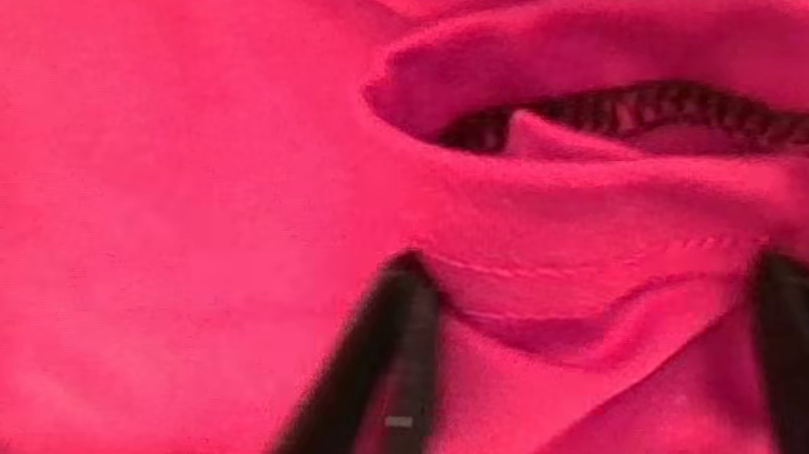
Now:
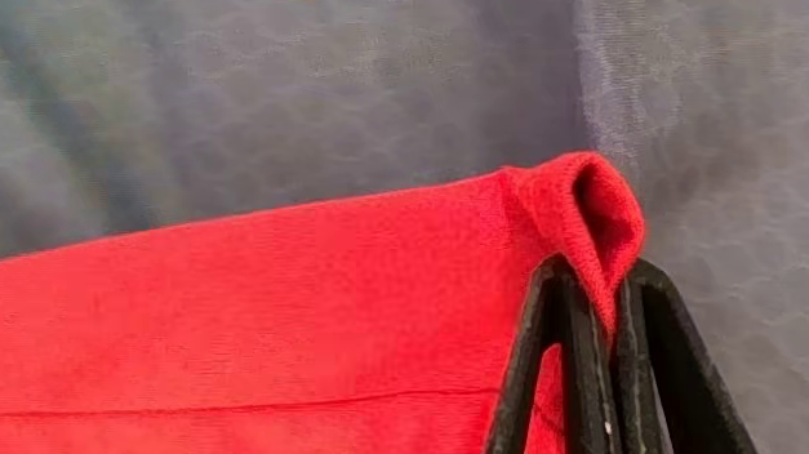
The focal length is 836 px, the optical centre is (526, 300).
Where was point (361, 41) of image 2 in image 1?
out of view
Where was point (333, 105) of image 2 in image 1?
out of view
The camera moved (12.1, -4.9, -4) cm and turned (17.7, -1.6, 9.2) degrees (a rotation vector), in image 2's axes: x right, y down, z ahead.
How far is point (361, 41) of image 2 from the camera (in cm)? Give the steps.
Same point in image 1: out of view, so can't triangulate
Estimated depth ≈ 15.4 cm
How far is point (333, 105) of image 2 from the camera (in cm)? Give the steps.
Same point in image 1: out of view, so can't triangulate
Estimated depth ≈ 15.6 cm
